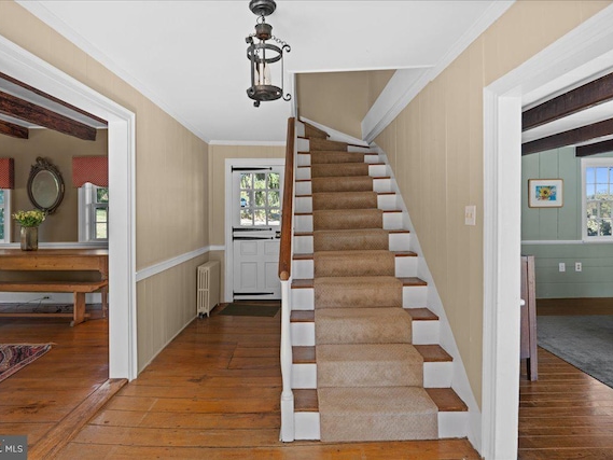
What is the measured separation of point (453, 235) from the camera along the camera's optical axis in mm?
2575

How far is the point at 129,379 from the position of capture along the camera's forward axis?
10.1 ft

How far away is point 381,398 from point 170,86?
2.80m

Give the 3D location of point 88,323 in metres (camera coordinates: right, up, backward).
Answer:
(-2.59, -1.11, -4.73)

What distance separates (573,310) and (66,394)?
5750mm

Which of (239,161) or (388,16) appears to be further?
(239,161)

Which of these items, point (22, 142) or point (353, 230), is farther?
point (22, 142)

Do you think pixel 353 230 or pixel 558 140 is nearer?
pixel 353 230

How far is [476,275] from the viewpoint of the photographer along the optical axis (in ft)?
7.39

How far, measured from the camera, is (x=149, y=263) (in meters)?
3.47

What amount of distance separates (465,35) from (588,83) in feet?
4.01

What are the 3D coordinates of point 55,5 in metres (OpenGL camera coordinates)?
(-1.25, 1.11, -1.98)

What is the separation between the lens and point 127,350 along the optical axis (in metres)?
3.08

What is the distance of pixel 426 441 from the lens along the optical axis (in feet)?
7.57

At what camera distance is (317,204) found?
4125 mm

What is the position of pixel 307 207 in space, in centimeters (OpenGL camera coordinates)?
(1, 23, -407)

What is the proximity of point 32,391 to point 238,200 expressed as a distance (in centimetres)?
348

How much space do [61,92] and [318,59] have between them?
62.5 inches

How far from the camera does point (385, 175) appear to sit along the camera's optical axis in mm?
4439

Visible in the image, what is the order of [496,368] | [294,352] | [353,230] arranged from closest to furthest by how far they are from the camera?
[496,368] → [294,352] → [353,230]

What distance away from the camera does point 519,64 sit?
1817 millimetres

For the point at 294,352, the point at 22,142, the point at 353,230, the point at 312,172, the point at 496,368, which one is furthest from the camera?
the point at 22,142

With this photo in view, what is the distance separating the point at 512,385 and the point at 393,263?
1.42 meters
